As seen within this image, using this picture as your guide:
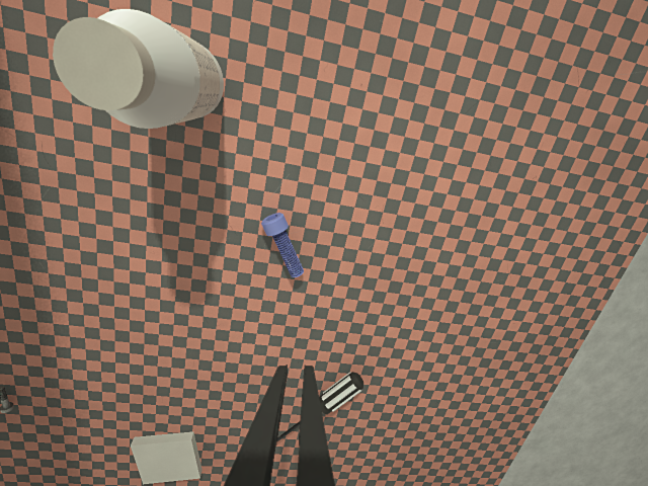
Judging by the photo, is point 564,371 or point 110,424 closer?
point 110,424

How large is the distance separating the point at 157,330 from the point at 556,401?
5.586 feet

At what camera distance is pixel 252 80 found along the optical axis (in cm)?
23.8

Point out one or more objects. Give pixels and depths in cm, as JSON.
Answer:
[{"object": "tile", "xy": [167, 458], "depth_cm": 35.6}, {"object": "bottle", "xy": [137, 69], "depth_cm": 12.6}, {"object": "bolt", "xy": [282, 242], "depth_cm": 27.1}, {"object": "screwdriver", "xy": [336, 395], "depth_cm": 33.6}]

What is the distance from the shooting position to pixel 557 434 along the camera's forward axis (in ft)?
5.03

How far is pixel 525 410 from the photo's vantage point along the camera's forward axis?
39.6 cm

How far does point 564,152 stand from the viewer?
0.918 feet

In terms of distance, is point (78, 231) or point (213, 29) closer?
point (213, 29)

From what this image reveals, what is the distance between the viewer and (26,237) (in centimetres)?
26.4

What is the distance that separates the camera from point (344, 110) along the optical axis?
0.25 m

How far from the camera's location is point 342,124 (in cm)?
25.5

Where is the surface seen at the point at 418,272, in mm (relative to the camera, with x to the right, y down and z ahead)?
(85, 27, 310)

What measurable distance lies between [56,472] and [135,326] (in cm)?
21.0

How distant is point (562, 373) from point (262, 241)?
0.35 m

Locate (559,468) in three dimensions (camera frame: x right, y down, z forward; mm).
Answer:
(1109, 1062, 1632)

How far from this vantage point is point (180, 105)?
16.2 centimetres

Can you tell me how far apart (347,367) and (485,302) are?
14.7cm

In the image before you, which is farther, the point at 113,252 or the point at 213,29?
the point at 113,252
